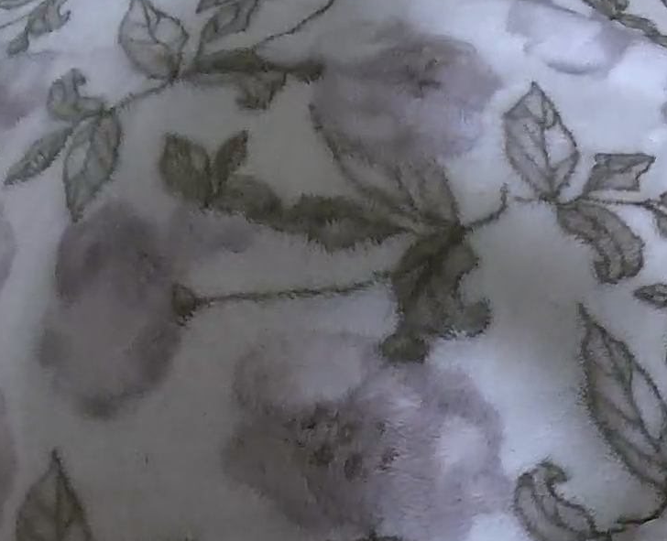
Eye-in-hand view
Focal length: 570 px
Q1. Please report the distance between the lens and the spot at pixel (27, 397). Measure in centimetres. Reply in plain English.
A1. 14.7 centimeters.

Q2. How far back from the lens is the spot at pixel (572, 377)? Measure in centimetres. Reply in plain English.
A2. 14.7 centimeters, roughly.

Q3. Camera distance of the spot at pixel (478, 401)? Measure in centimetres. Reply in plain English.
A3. 14.4 centimeters or so.

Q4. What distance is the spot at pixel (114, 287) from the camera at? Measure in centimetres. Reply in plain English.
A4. Somewhere near 15.9 centimeters.

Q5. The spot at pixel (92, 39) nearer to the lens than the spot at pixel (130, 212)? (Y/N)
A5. N

